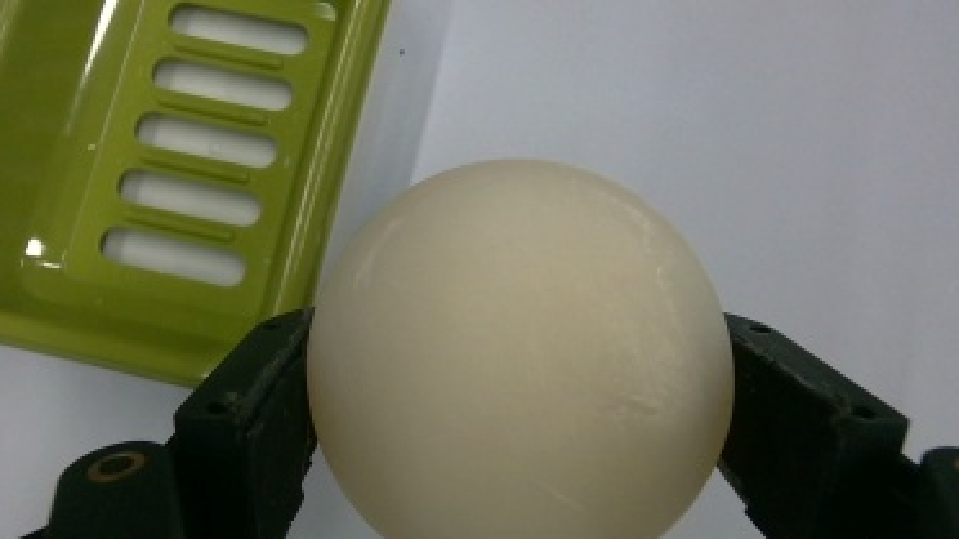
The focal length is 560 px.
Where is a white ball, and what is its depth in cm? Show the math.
Location: (522, 354)
Edges: (310, 372), (730, 372)
Apparent span = 730 − 310 = 420 px
Real span ≈ 6.1 cm
Depth = focal length × real span / apparent span = 560 × 6.1 / 420 = 8.1 cm
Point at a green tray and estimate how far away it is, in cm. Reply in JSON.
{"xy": [122, 233], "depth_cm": 16.0}
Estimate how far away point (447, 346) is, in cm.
7.6
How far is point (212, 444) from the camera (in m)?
0.065
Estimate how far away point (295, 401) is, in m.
0.081
